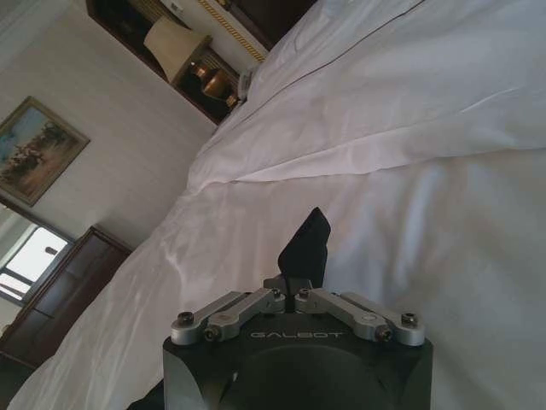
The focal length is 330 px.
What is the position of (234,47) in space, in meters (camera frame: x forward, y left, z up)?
(2.223, 0.237, 1.072)

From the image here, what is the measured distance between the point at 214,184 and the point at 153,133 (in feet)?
9.11

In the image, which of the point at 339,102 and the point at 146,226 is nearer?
the point at 339,102

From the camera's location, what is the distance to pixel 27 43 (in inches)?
115.43

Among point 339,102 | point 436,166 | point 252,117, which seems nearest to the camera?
point 436,166

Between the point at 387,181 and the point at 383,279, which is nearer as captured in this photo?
the point at 383,279

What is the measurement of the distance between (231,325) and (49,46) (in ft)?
12.50

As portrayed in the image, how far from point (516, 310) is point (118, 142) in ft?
11.57

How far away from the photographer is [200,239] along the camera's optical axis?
664mm

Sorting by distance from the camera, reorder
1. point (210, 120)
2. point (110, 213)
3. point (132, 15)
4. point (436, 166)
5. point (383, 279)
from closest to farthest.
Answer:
1. point (383, 279)
2. point (436, 166)
3. point (132, 15)
4. point (110, 213)
5. point (210, 120)

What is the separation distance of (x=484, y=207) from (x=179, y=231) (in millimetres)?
869

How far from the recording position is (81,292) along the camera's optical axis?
8.819ft

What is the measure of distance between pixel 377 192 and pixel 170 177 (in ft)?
10.94

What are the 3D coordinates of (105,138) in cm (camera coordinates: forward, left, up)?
(318.4, 157.4, 66.1)

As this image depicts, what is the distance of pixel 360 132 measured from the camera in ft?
1.04

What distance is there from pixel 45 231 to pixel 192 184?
7.902 feet

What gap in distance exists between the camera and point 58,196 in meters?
3.03

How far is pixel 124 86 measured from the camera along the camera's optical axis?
10.663ft

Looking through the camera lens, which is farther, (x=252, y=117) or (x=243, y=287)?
(x=252, y=117)

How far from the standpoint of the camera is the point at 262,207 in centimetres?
49.6

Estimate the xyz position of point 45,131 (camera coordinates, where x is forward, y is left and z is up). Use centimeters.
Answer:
(298.5, 202.0, 68.4)

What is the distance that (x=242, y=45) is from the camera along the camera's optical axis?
2.15 meters

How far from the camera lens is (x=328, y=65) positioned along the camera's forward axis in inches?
20.42
